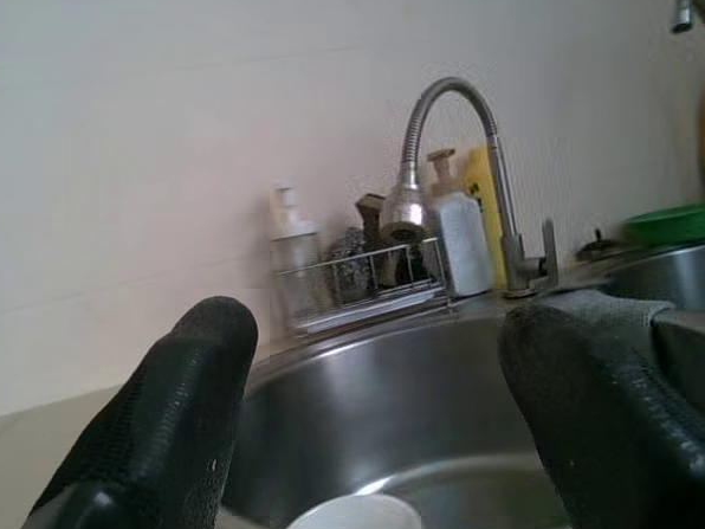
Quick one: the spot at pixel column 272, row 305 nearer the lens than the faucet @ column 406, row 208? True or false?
false
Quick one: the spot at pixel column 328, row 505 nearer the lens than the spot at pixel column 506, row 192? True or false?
true
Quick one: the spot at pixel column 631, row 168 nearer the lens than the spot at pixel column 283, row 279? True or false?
false
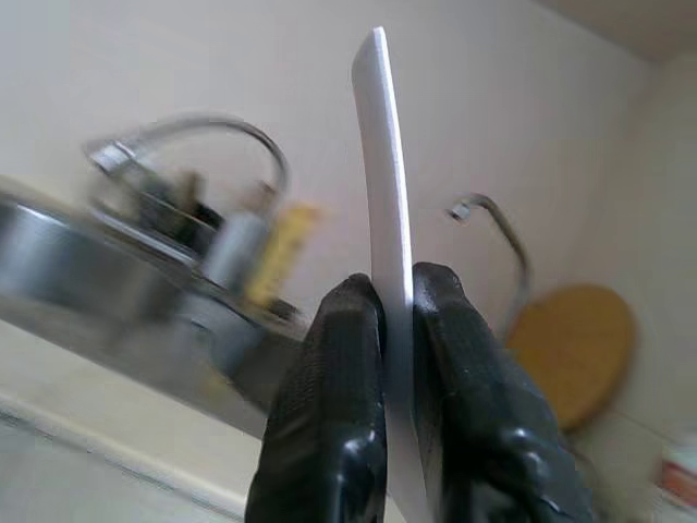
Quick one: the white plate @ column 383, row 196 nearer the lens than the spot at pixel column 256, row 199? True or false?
true
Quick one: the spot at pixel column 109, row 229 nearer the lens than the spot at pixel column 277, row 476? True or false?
false
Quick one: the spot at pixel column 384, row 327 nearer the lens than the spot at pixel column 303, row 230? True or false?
true
